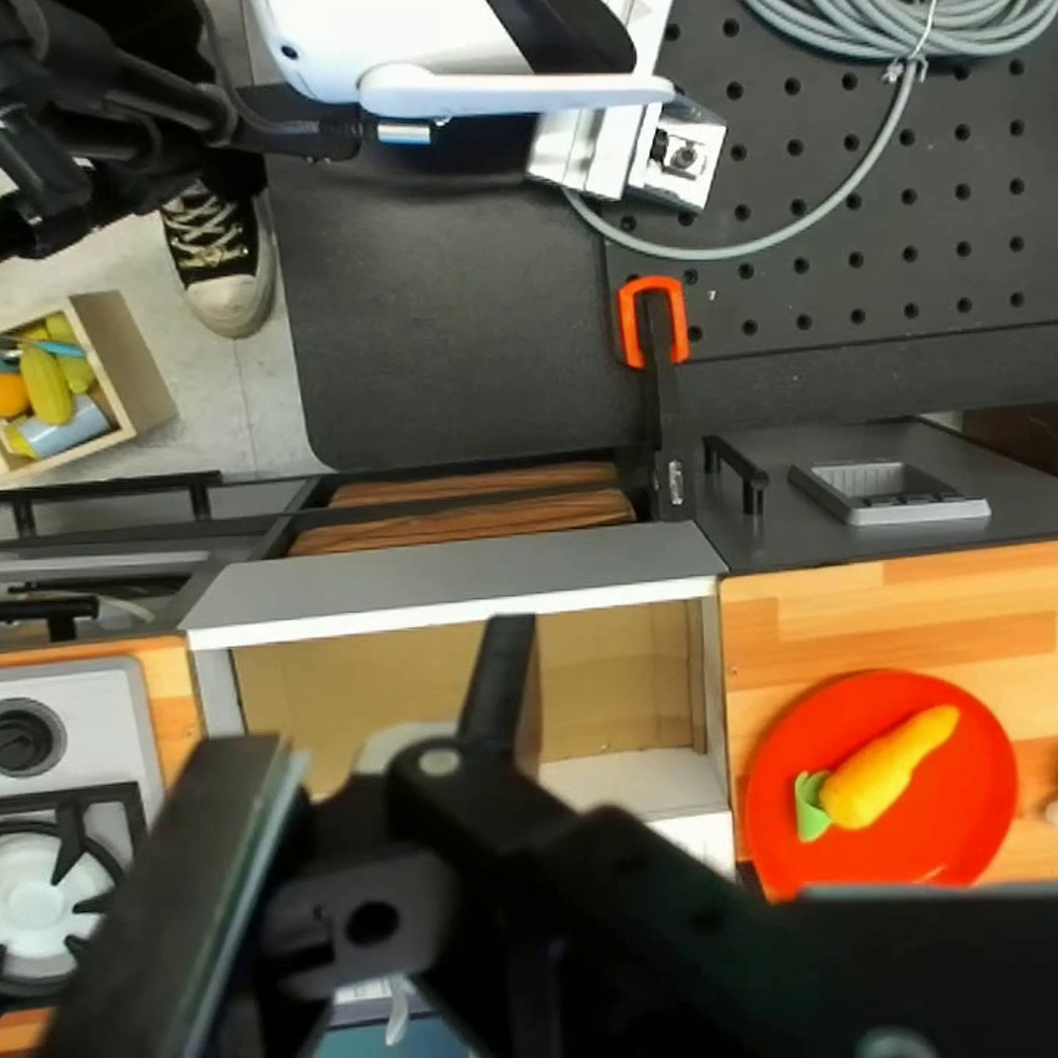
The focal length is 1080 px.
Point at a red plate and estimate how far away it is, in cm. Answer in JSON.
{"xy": [930, 842], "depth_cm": 74.8}
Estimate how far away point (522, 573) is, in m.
0.771
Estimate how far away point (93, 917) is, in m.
0.703
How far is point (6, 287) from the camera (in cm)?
112.0
